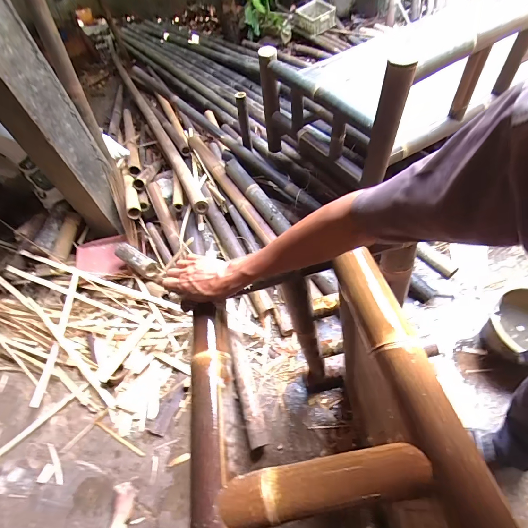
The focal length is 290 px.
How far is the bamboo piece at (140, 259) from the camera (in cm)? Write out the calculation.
Endpoints: (115, 248), (158, 275)
Actual size ≈ 25.5 cm
Apparent size = √((158 - 115)² + (275 - 248)²) = 51 px
Depth = focal length · actual size / apparent size = 290 · 25.5 / 51 = 145.0 cm
